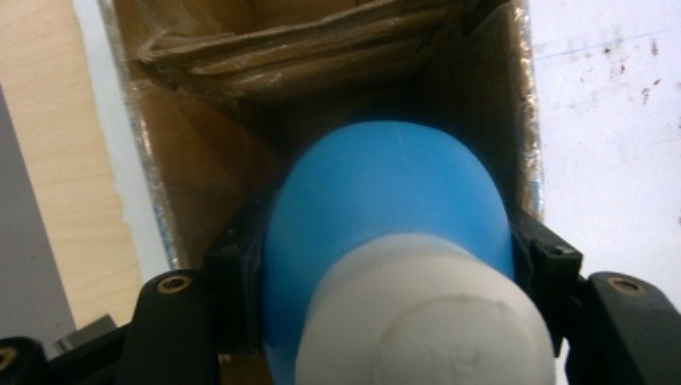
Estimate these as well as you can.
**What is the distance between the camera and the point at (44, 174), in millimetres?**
I'd estimate 287 millimetres.

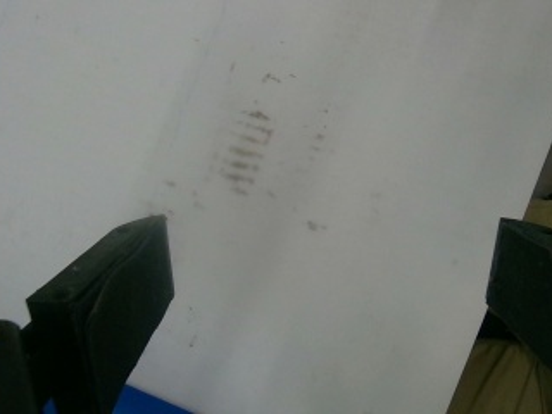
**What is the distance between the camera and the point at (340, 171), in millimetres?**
I'd estimate 315 millimetres.

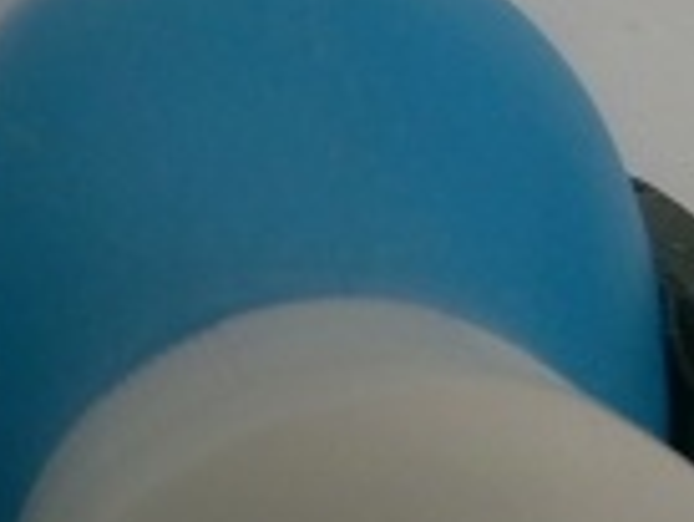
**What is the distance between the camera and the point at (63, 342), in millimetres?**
I'd estimate 70 millimetres.

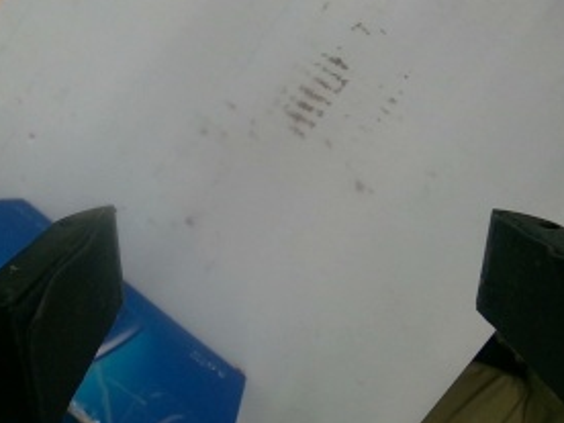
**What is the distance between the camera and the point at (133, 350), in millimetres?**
I'd estimate 289 millimetres.

